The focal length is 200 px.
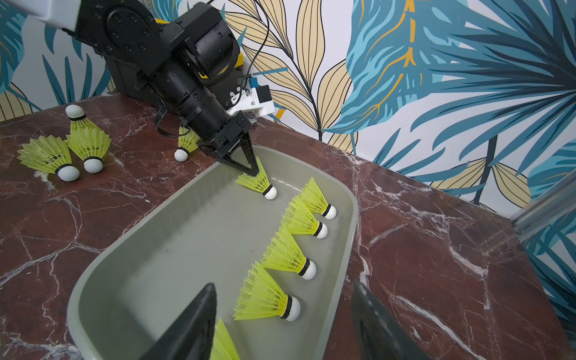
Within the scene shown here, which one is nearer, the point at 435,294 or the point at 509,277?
the point at 435,294

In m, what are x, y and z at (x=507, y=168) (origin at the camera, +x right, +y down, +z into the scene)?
(0.522, -0.020, 0.470)

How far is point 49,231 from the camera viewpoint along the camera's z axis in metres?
0.300

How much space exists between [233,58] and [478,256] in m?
0.550

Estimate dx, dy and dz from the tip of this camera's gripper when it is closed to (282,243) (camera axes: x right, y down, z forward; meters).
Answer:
(-0.002, 0.036, 0.190)

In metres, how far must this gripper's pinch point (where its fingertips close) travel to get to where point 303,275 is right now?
0.216

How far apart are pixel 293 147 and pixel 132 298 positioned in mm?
431

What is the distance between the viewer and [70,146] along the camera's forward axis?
1.278 ft

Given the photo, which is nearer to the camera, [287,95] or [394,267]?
[394,267]

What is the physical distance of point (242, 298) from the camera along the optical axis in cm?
27.2

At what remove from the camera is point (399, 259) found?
0.359 m

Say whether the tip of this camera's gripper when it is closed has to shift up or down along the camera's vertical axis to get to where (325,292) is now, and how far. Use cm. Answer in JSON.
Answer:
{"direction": "down", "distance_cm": 9.0}

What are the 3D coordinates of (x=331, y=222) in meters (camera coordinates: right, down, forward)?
(0.092, 0.079, 0.380)

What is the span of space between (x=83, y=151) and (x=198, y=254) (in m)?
0.299

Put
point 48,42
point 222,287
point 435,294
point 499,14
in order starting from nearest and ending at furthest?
point 222,287 → point 435,294 → point 499,14 → point 48,42

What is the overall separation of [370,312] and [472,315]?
380mm

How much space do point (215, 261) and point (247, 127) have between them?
0.638ft

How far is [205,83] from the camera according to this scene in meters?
0.292

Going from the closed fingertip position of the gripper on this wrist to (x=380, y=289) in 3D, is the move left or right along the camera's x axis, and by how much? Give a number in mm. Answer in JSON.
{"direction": "right", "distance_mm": 151}

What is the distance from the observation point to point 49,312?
237 millimetres

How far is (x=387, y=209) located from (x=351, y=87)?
0.299 metres

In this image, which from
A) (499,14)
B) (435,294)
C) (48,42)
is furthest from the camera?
(48,42)

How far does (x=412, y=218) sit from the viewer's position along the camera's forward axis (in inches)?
17.10

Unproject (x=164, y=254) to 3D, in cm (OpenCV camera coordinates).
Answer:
(-17.6, 10.7, 29.9)

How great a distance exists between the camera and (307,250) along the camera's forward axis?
336 mm

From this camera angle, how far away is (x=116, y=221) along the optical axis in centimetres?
32.8
